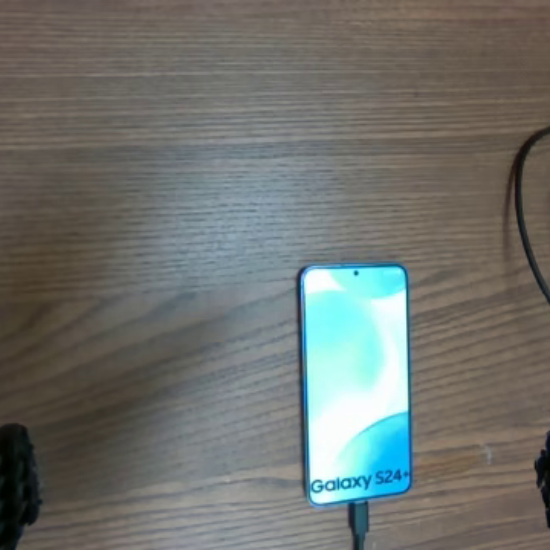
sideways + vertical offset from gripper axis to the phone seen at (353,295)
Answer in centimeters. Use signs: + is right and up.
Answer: (5.2, -8.4)
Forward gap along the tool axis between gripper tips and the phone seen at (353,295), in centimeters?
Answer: 21.8
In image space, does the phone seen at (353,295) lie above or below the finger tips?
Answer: above
